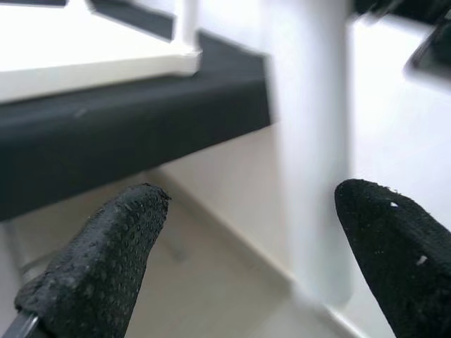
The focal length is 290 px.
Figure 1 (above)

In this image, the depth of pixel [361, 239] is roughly 0.085 m.
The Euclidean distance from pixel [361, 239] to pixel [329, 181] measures 0.026 m.
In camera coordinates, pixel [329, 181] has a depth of 0.104 m.
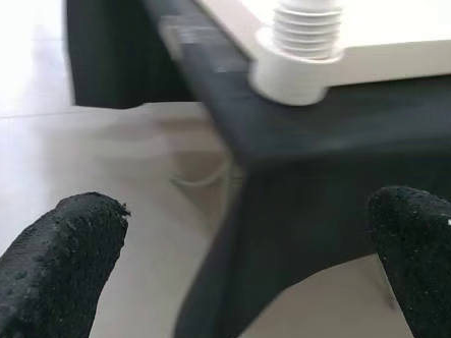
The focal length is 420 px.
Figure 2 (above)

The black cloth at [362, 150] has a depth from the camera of 0.295 m.
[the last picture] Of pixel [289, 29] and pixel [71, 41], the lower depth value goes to pixel [289, 29].
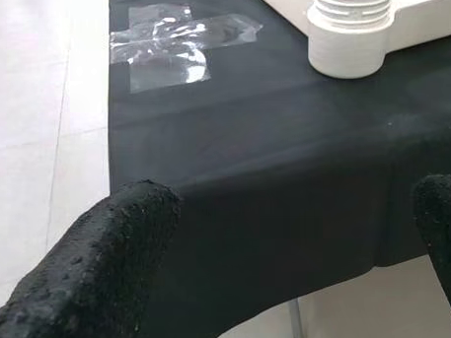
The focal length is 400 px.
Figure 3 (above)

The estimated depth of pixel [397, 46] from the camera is 0.333 m.
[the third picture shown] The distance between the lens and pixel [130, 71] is 0.379 m.
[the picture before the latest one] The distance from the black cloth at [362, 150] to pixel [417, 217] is 0.220 m.
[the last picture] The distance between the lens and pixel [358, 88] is 0.313 m.
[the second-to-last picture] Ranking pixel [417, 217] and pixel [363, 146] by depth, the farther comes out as pixel [363, 146].
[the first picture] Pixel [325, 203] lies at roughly 0.107 m from the camera.
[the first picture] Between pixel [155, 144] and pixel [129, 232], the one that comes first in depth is pixel [129, 232].
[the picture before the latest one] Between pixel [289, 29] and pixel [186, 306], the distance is 0.218 m.
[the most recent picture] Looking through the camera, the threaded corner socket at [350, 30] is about 0.300 m away.
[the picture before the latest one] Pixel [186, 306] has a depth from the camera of 0.320 m.
